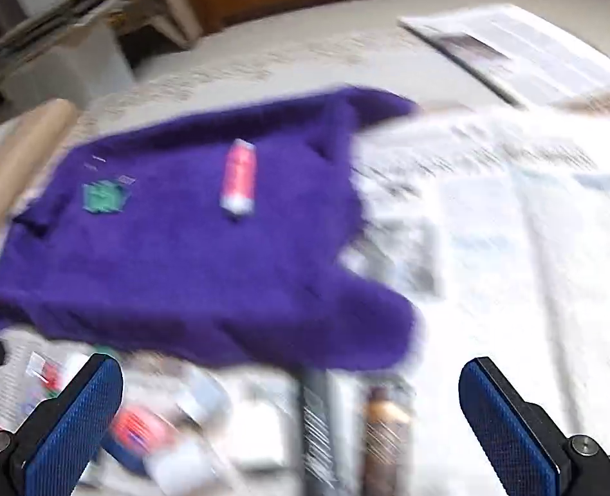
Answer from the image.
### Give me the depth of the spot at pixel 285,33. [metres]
approx. 1.627 m

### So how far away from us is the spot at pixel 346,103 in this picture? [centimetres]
approx. 29.0 cm

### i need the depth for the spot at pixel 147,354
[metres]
approx. 0.236 m

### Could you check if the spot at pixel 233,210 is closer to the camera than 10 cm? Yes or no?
no

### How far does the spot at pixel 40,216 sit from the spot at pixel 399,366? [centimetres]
approx. 36.0 cm

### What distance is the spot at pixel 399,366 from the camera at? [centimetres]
approx. 19.4 cm

